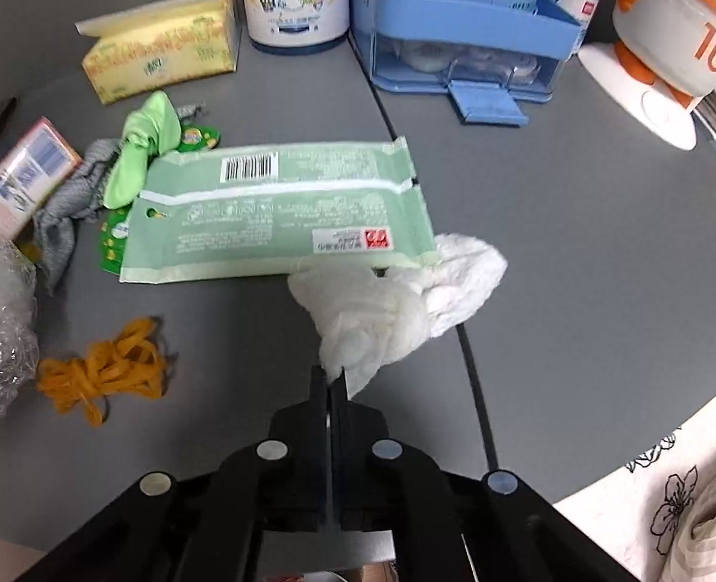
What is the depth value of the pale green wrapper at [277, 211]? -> 175mm
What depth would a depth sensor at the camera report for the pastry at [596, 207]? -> not in the image
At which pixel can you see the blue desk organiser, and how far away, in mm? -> [464, 18], 173mm
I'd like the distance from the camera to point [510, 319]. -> 170mm
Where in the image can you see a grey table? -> [597, 235]
